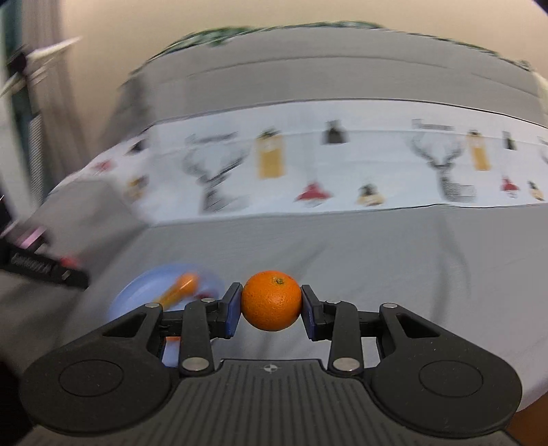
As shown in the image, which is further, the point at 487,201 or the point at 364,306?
the point at 487,201

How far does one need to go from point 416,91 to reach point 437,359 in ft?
2.441

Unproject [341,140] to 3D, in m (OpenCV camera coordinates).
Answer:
(0.173, -0.223, 0.599)

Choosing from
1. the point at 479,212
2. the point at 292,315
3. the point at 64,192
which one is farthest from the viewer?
the point at 479,212

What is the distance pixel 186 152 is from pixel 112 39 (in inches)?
26.21

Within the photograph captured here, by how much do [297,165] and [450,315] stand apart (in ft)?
1.558

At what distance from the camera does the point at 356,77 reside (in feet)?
1.857

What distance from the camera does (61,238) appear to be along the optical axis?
0.339 meters

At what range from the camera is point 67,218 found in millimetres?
374

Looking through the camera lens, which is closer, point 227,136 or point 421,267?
point 421,267

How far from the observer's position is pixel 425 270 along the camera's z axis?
375 millimetres

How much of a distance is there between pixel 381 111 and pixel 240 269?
1.727 ft

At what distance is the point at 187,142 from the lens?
0.644 meters

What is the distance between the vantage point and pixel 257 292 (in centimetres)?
12.4

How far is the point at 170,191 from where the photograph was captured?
665 millimetres

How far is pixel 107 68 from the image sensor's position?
2.338 ft

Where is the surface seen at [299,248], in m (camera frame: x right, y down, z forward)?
(0.049, 0.034, 0.475)

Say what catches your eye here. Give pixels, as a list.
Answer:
- patterned band (308, 161)
